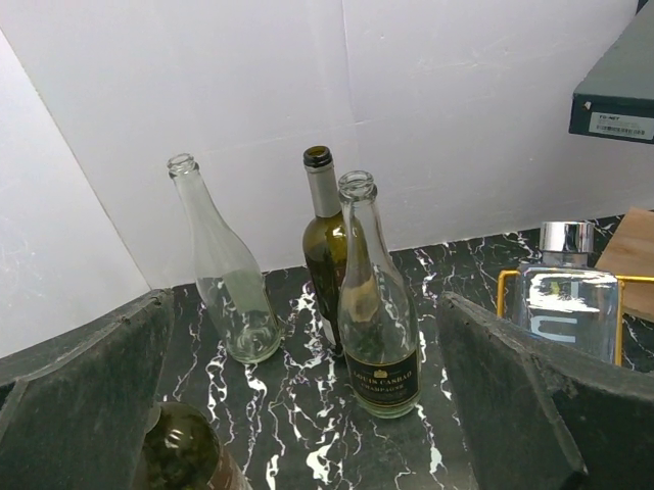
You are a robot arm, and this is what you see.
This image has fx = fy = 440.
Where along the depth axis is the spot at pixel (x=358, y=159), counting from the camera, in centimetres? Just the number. 65.8
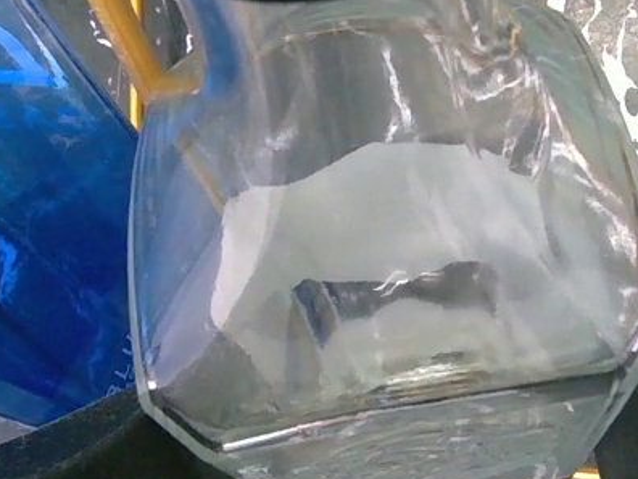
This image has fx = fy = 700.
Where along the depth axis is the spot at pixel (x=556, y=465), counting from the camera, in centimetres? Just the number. 11.2
